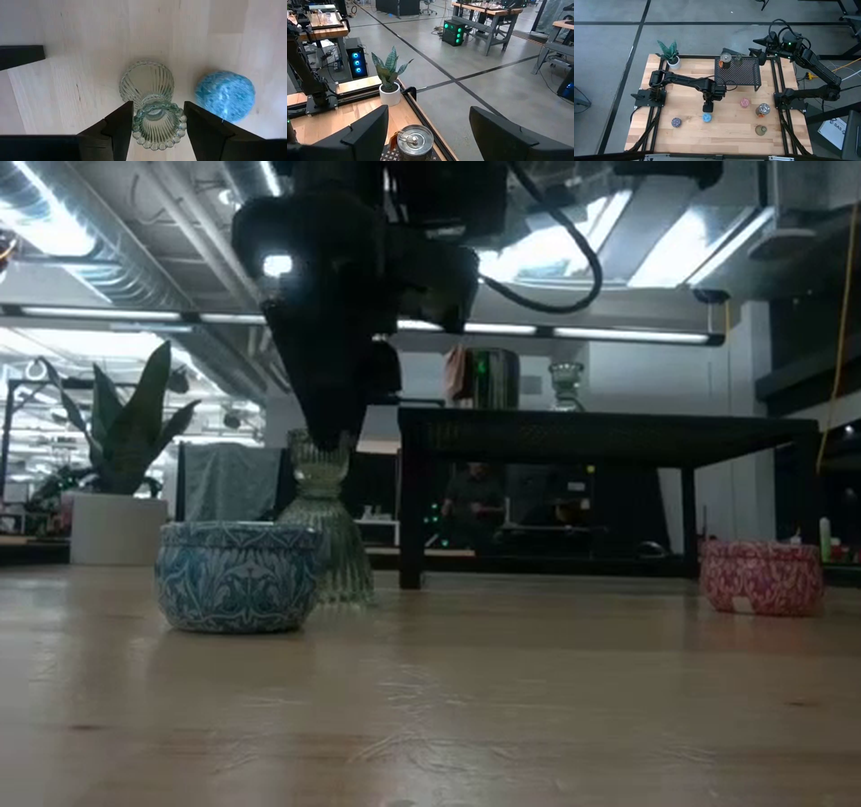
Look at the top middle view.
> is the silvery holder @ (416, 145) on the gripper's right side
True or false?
false
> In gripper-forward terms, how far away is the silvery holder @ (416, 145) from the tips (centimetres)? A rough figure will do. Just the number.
16
